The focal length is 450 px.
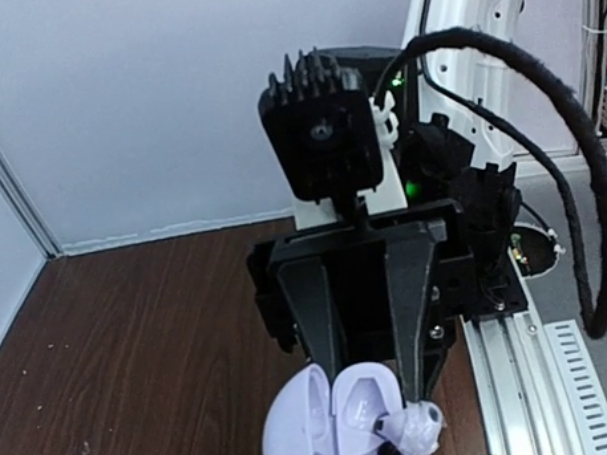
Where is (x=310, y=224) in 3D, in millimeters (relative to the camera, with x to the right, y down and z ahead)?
(3, -1, 207)

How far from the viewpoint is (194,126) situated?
666 mm

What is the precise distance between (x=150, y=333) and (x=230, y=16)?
44.3 cm

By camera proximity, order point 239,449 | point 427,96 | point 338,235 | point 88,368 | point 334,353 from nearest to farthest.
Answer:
point 334,353 < point 338,235 < point 427,96 < point 239,449 < point 88,368

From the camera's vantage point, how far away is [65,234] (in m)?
0.812

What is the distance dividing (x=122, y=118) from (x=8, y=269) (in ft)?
1.184

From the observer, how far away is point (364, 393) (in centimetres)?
12.7

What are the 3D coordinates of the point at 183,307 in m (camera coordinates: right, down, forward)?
(-0.162, 0.108, 0.586)

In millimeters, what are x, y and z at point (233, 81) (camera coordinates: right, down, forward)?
(-100, -212, 618)

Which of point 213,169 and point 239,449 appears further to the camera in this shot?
point 213,169

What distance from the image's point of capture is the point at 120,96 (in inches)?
24.92

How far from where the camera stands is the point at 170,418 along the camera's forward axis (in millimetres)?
450

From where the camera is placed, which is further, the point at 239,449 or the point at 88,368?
the point at 88,368

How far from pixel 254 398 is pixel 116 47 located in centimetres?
52.1

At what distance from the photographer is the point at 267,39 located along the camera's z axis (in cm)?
58.0

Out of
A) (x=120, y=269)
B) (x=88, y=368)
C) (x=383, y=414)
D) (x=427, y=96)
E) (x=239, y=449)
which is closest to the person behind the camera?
(x=383, y=414)

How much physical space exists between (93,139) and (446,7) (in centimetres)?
59.6

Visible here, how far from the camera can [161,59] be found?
59.9cm

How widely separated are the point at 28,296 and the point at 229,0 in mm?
605

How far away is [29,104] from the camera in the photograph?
638 mm

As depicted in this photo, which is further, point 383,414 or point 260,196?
point 260,196

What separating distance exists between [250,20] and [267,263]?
47.0 centimetres

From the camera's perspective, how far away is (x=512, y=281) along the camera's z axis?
1.575 ft
